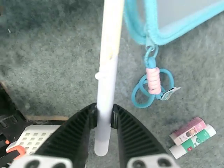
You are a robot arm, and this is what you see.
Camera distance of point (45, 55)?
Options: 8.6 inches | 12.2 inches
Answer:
8.6 inches
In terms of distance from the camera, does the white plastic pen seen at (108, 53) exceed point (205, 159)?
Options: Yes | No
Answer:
No
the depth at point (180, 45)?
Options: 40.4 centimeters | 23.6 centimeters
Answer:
23.6 centimeters
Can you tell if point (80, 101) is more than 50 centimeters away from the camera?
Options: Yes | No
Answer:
No
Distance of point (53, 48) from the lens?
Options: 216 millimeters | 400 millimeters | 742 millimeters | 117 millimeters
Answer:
216 millimeters
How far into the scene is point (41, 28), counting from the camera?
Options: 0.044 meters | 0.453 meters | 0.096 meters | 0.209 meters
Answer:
0.209 meters
